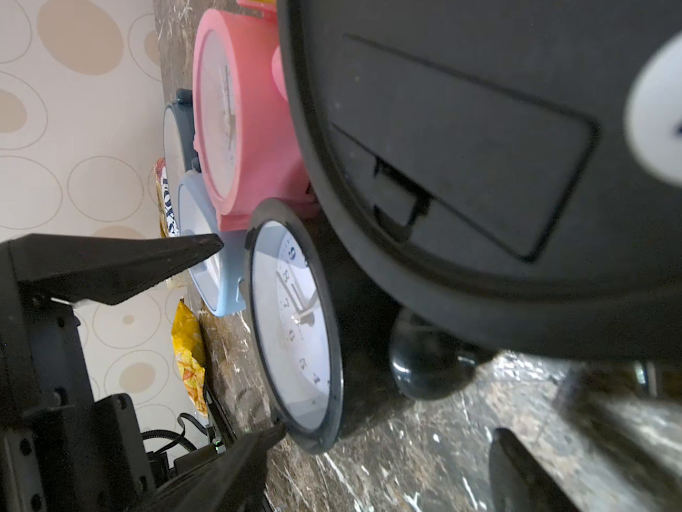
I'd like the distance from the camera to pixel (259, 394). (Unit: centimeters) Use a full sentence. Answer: The distance between the lens and pixel (259, 394) is 35.7 centimeters.
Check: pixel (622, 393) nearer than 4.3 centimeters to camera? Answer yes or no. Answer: no
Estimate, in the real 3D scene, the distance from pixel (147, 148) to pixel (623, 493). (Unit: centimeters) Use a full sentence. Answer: The estimated distance from pixel (623, 493) to pixel (147, 148) is 75.3 centimeters.
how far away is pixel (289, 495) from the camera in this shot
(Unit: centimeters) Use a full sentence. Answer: Along the camera's viewing axis, pixel (289, 495) is 32.4 centimeters out.
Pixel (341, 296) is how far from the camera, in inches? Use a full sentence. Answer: The z-distance from the camera to pixel (341, 296) is 4.6 inches.
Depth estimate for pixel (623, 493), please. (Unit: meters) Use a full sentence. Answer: Pixel (623, 493) sits 0.084 meters from the camera.
